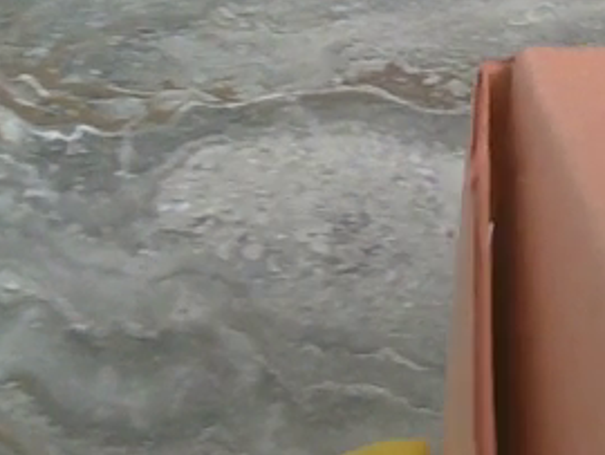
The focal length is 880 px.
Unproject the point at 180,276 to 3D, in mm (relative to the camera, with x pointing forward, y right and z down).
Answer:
(178, -23, 9)

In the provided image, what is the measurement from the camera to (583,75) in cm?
6.4

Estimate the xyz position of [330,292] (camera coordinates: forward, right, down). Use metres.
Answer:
(0.173, 0.006, 0.012)

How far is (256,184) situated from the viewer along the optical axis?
19.1cm

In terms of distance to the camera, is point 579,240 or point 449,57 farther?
point 449,57

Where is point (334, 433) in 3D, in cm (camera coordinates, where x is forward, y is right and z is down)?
(15.6, 0.6, 3.5)

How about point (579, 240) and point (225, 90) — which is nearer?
point (579, 240)

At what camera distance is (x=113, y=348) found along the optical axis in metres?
0.169

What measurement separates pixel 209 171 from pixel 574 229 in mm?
145

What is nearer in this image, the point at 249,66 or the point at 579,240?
the point at 579,240

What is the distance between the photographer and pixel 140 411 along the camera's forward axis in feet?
0.528

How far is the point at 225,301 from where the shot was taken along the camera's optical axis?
174 millimetres

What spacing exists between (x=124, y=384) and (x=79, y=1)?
0.112 meters

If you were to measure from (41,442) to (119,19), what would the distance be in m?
0.111

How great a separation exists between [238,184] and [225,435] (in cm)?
5.6

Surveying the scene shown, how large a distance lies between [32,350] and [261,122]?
0.223ft

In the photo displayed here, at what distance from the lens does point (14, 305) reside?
17.6 cm

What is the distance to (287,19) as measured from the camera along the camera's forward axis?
225mm

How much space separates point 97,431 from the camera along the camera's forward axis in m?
0.159

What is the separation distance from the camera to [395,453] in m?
0.086

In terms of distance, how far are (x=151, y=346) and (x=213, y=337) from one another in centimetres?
1.1
